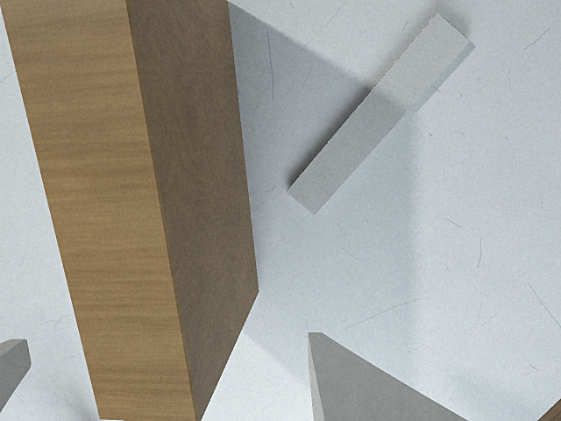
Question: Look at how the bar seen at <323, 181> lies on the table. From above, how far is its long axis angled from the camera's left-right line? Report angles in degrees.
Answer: 52°

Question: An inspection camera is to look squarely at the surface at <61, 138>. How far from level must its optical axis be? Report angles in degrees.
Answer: 90°

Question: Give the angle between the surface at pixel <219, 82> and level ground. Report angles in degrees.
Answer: 90°

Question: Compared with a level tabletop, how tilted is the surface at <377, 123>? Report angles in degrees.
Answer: 0°

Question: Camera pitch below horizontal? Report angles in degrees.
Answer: 70°

